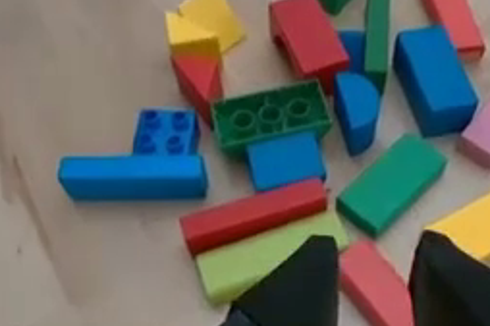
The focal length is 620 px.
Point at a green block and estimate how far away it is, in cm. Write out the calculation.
Pixel: (388, 186)
Edges: (372, 164), (412, 203)
Size in the image = sqrt((412 - 372)^2 + (203 - 164)^2) = 56 px
Physical size ≈ 3.1 cm
Depth = focal length * physical size / size in the image = 620 * 3.1 / 56 = 34.3 cm
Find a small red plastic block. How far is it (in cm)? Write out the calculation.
Pixel: (244, 218)
Edges: (183, 237), (324, 190)
Size in the image = sqrt((324 - 183)^2 + (237 - 190)^2) = 149 px
Physical size ≈ 7.6 cm
Depth = focal length * physical size / size in the image = 620 * 7.6 / 149 = 31.6 cm
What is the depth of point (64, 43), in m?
0.408
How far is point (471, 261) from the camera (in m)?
0.094
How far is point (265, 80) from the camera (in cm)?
39.4
